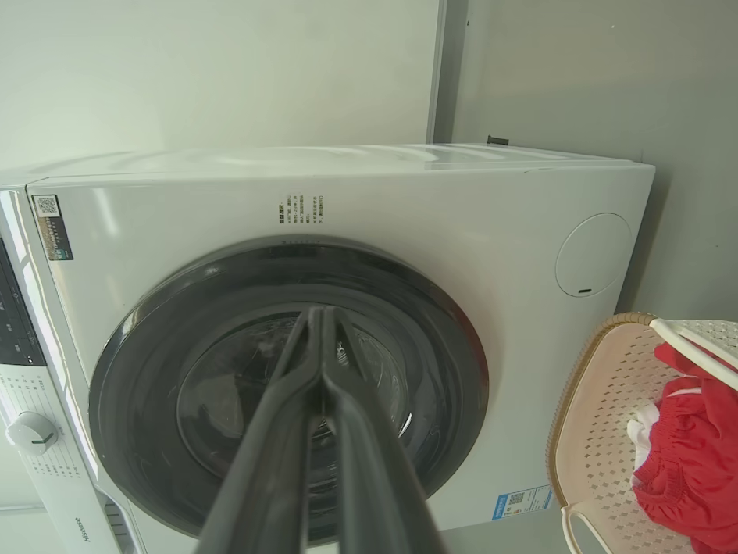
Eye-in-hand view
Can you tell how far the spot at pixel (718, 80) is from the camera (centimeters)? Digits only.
43.3
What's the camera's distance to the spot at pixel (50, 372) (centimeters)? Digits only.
43.9
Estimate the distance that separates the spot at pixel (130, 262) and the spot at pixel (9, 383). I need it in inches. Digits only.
10.7
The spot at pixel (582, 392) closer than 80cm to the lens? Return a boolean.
true
